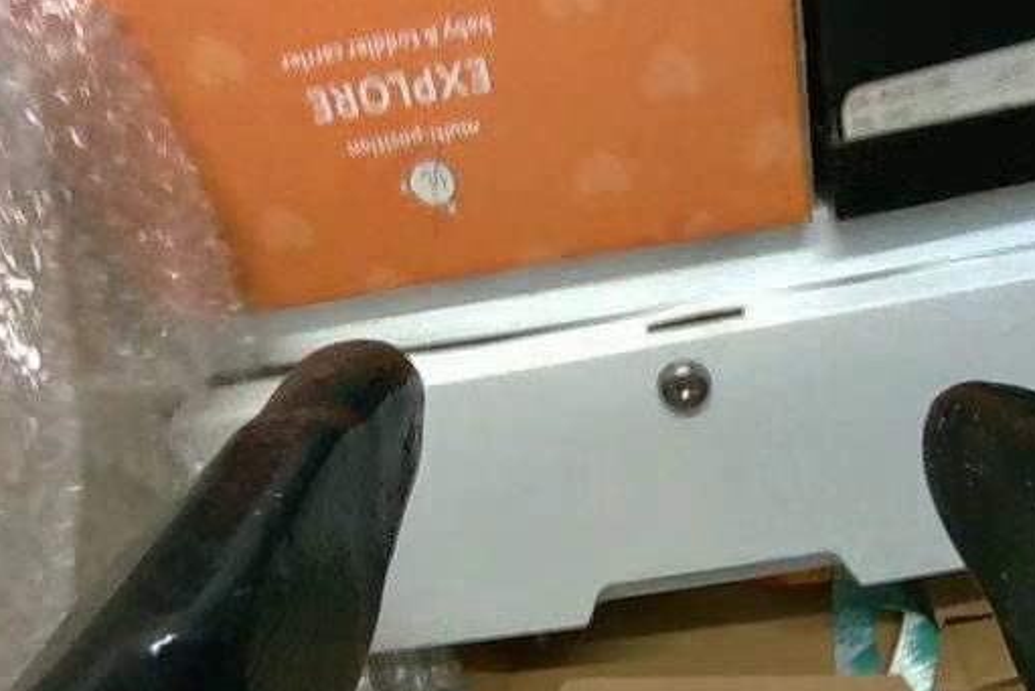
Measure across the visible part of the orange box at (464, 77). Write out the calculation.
Actual size ≈ 20.2 cm
Endpoints: (177, 125), (794, 23)
Apparent size = √((794 - 177)² + (125 - 23)²) = 625 px
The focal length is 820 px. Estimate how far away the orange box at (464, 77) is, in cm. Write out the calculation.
Distance = focal length · actual size / apparent size = 820 · 20.2 / 625 = 26.5 cm
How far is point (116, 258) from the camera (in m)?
0.265
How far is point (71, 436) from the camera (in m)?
0.242
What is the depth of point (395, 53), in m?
0.260
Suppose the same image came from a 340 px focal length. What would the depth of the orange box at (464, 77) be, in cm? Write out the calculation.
Distance = focal length · actual size / apparent size = 340 · 20.2 / 625 = 11.0 cm
